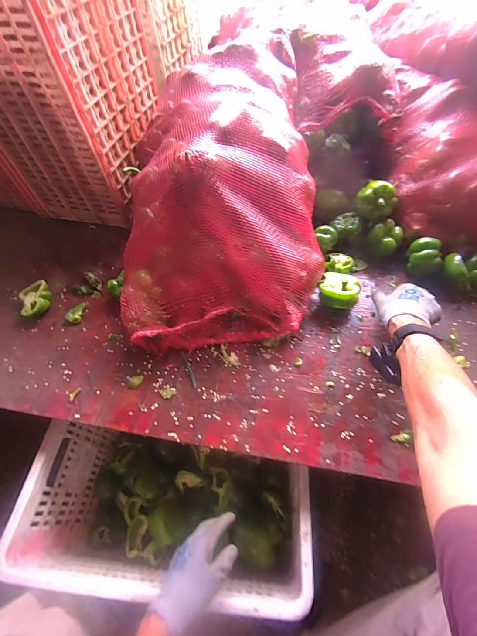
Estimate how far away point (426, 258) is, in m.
0.57
